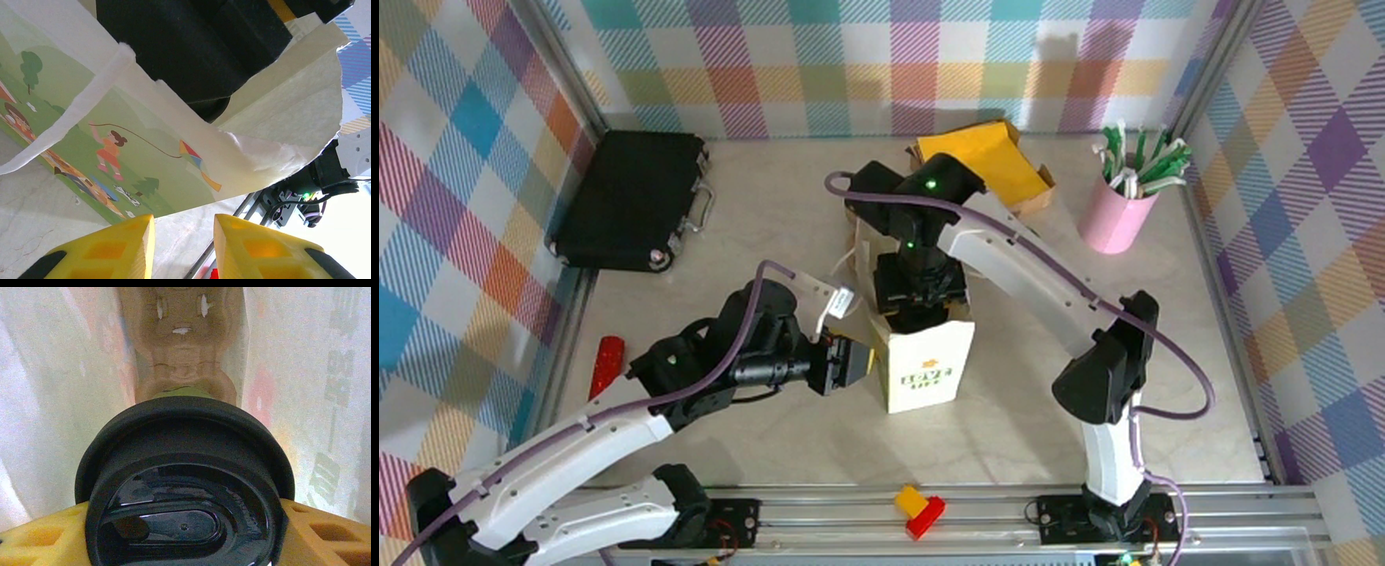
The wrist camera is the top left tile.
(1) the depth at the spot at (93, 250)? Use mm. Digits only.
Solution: 68
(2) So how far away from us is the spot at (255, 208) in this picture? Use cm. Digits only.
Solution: 40.1
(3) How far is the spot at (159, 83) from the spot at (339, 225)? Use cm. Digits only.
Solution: 60.1
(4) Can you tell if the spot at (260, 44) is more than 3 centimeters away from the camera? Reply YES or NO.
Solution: YES.
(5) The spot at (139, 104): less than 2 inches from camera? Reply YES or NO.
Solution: NO.
